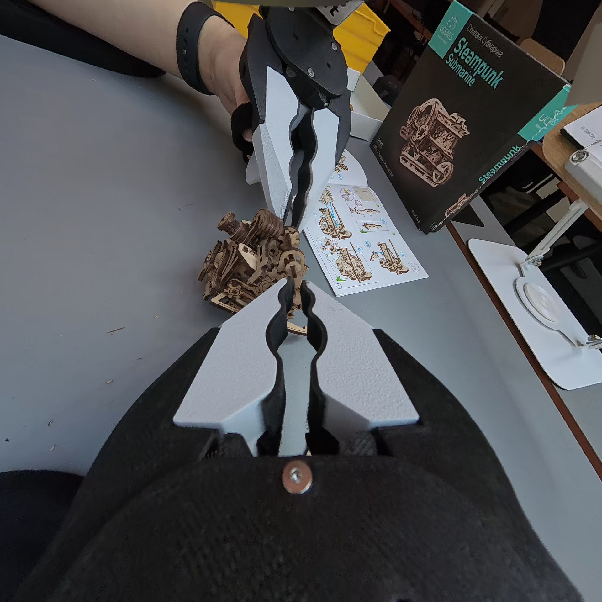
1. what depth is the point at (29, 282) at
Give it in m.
approx. 0.146m
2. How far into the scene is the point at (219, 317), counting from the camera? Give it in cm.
approx. 17.9cm
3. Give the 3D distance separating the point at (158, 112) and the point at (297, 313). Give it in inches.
approx. 10.2in
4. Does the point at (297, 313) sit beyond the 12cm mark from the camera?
yes
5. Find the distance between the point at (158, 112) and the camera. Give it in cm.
approx. 26.3cm
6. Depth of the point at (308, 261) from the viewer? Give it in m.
approx. 0.239m
